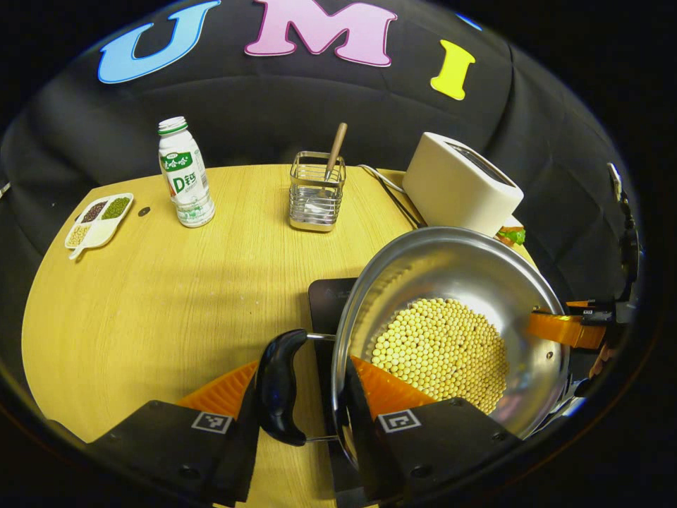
| the point at <235, 348> camera range | 0.203 m |
| straight-line distance the point at <171, 365> to the point at <235, 348> | 0.082 m |
| the point at <162, 237> range from camera | 0.283 m |
| the point at <171, 333> depth estimate | 0.193 m |
| lens-to-point at <159, 271> distance | 0.241 m |
